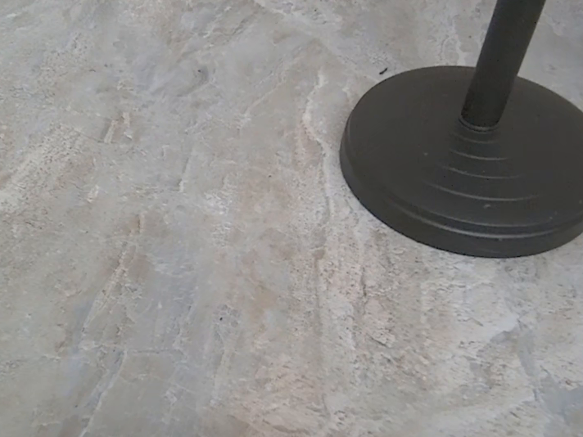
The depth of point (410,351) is 20 centimeters.
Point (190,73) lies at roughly 32 centimeters from the camera.
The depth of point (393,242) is 24 centimeters.
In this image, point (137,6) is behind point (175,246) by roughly 14 centimeters.
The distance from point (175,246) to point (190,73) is 12 centimeters.
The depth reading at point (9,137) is 27 centimeters.
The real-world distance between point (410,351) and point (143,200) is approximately 13 centimeters.
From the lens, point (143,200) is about 25 centimeters away.
